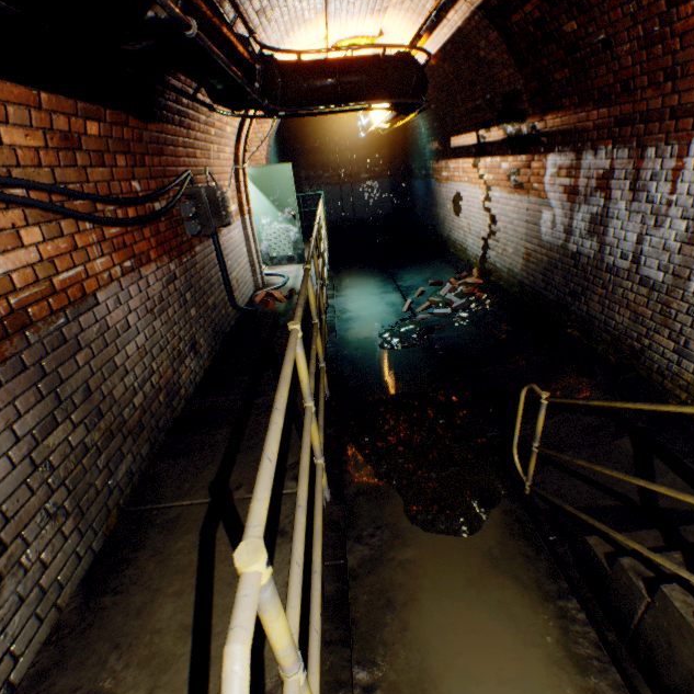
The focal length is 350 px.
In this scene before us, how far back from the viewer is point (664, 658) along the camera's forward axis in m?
1.87

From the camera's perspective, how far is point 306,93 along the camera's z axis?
392cm

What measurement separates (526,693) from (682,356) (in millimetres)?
2902

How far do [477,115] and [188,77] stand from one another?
551cm

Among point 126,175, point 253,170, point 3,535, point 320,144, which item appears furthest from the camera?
point 320,144

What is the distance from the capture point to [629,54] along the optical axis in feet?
9.80

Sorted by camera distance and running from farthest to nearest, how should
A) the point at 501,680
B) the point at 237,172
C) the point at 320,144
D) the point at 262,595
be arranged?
the point at 320,144, the point at 237,172, the point at 501,680, the point at 262,595

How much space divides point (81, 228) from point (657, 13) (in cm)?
441

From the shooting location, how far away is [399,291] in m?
8.83

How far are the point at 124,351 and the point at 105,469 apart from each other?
33.1 inches

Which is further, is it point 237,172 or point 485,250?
point 485,250

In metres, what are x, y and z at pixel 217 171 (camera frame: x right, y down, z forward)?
(-1.85, -2.53, 5.06)

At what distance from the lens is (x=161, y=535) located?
2.24m

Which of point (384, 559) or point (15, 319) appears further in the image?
point (384, 559)

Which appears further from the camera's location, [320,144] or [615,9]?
[320,144]

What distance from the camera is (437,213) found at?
9793 millimetres

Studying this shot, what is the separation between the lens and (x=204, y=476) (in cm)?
265

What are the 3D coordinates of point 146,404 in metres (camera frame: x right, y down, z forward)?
(-1.62, 0.46, 2.85)

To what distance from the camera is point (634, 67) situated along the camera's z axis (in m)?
3.00

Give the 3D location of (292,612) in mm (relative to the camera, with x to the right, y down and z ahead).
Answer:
(-172, 837, 1109)

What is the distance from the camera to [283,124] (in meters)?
12.7

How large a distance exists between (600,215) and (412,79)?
8.67ft

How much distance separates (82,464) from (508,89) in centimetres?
639
